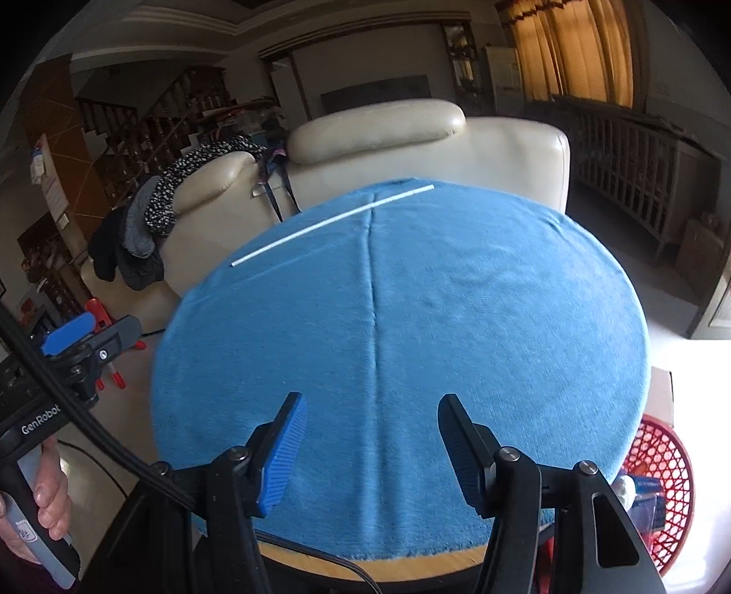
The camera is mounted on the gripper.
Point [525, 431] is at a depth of 214mm.
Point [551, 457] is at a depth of 185mm.
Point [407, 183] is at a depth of 780mm.
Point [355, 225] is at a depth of 632mm.
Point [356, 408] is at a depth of 280mm.
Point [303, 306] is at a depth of 439mm.
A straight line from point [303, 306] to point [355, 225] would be 271mm long.
